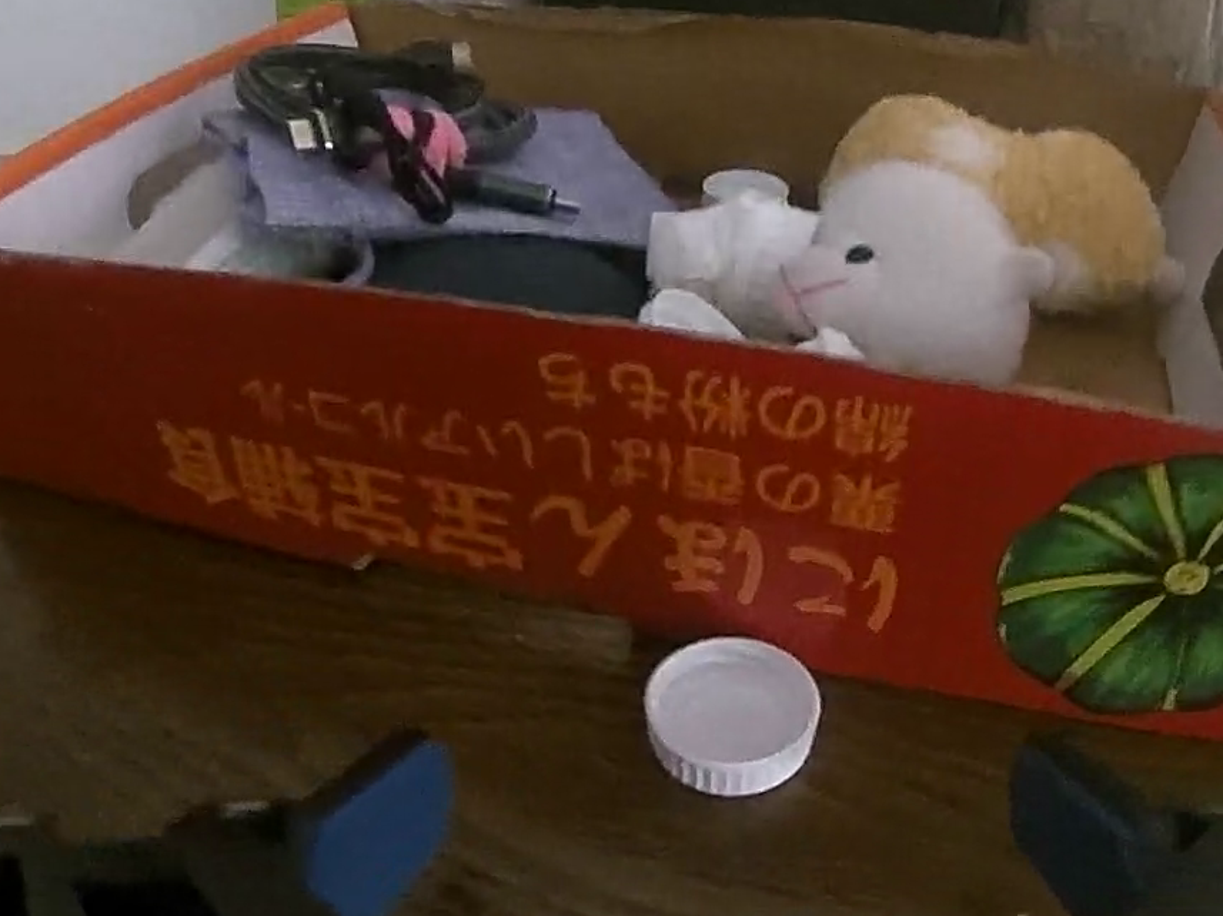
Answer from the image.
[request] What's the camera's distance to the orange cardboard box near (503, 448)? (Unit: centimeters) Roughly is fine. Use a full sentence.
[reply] The orange cardboard box near (503, 448) is at a depth of 18 cm.
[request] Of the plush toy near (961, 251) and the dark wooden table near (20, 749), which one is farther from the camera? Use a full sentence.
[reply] In terms of distance to the camera, between the dark wooden table near (20, 749) and the plush toy near (961, 251) the larger belongs to the plush toy.
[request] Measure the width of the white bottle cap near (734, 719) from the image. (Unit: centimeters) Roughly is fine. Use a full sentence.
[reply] The white bottle cap near (734, 719) measures 3 cm across.
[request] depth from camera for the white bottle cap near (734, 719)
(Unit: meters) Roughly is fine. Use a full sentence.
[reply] Along the camera's viewing axis, the white bottle cap near (734, 719) is 0.18 m out.
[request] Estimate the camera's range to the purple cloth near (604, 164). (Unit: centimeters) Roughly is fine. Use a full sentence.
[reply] From the viewpoint of this photo, the purple cloth near (604, 164) is 31 cm away.
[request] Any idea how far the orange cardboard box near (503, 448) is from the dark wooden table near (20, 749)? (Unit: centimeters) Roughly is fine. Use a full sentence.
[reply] Measured in 3D, the distance from the orange cardboard box near (503, 448) to the dark wooden table near (20, 749) is 12 cm.
